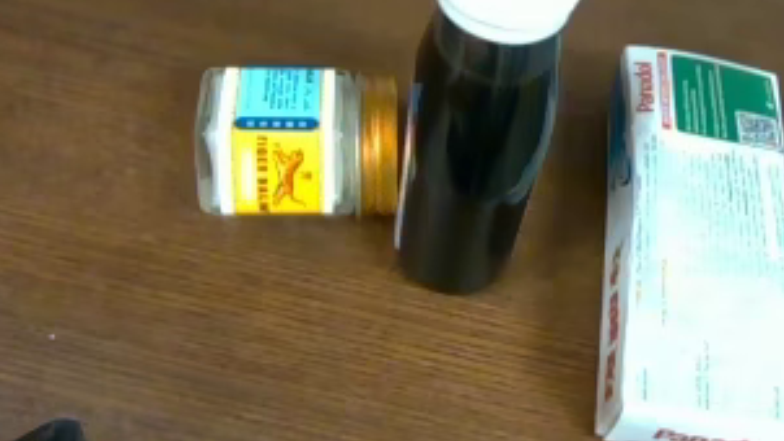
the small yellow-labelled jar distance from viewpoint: 8.3 inches
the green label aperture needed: 1.3 inches
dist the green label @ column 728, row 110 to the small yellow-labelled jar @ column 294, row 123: 5.1 inches
